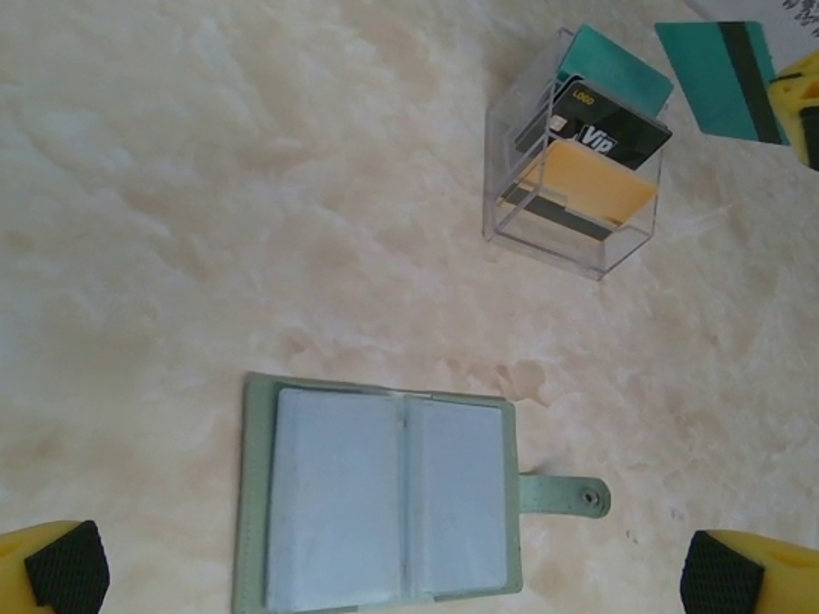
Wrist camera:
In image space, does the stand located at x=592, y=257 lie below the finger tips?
No.
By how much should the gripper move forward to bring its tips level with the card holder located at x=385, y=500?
Still 15.5 cm.
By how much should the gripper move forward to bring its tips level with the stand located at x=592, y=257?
Still 32.5 cm.
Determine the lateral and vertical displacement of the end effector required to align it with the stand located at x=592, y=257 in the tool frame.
To line the gripper up with the stand located at x=592, y=257 in its own frame, it should move 13.7 cm to the right and 5.8 cm down.
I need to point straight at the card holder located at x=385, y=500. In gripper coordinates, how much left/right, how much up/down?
It's 0.4 cm to the left and 12.5 cm down in the gripper's frame.
